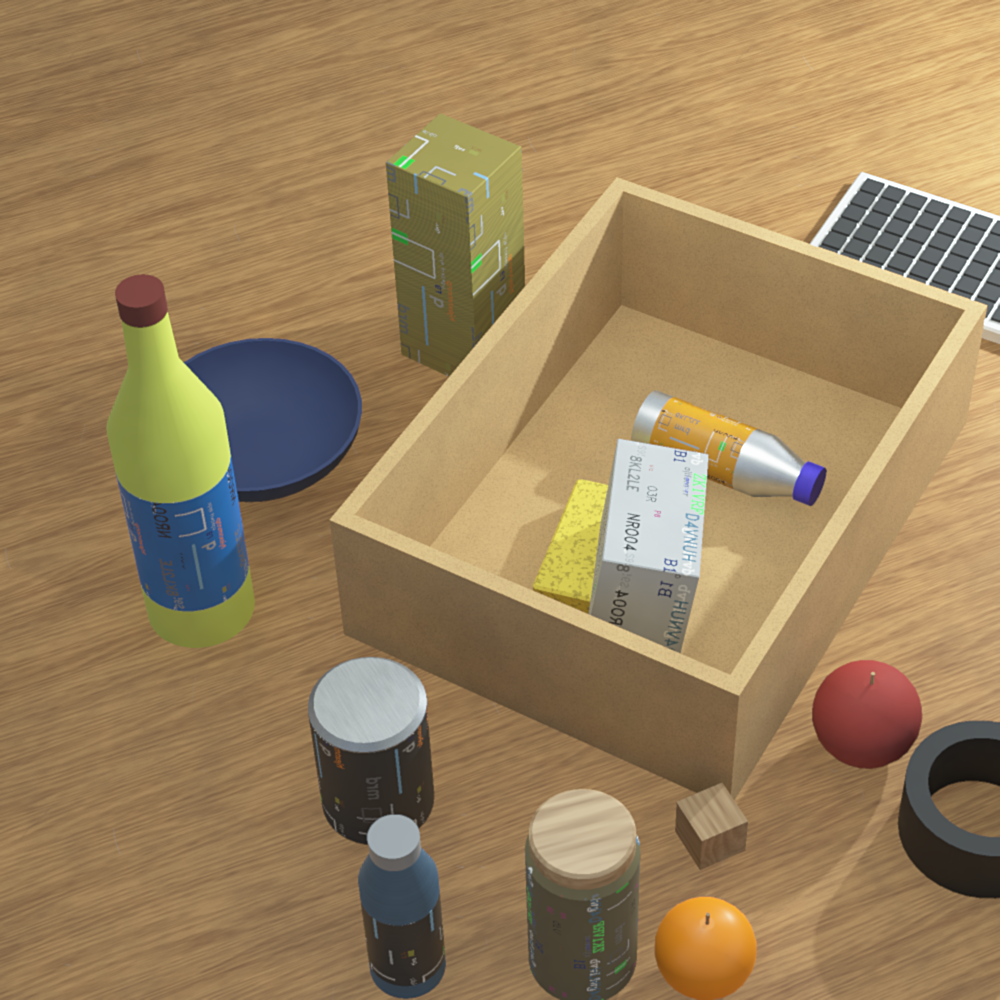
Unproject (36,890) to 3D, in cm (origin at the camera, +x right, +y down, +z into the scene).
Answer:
(-29.6, 25.0, 144.3)

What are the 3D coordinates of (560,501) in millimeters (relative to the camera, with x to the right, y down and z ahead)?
(44, 1, 1654)

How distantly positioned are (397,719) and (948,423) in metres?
0.502

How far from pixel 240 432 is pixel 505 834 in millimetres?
415

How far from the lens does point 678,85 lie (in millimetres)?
1988

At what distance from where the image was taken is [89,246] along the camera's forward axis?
1864mm

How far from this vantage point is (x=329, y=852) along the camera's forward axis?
4.779 feet

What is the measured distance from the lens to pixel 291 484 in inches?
63.68

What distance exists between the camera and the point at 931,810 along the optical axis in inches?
55.44

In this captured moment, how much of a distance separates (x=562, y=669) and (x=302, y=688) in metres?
0.195

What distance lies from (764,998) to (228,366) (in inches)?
25.51

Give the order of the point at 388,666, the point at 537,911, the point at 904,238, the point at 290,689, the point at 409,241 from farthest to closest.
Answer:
the point at 904,238
the point at 409,241
the point at 290,689
the point at 388,666
the point at 537,911

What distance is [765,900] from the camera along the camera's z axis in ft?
4.670

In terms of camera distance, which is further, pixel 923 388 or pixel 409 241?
pixel 409 241

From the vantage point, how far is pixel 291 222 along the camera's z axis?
1.878m

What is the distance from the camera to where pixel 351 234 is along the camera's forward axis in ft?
6.120

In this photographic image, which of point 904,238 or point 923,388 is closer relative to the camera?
point 923,388
